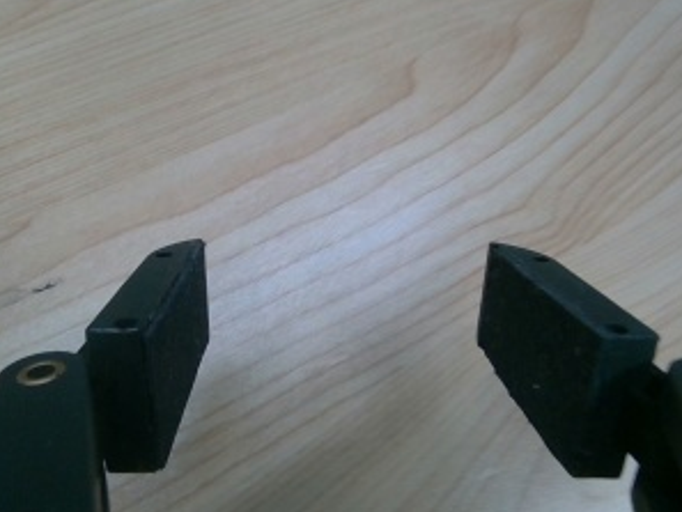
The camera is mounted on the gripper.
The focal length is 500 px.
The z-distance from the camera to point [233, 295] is 126 mm.
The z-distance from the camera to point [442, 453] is 115 mm.
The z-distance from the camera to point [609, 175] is 163 mm.
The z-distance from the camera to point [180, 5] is 178 mm.
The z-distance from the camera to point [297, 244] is 135 mm.
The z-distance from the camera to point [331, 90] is 166 mm.
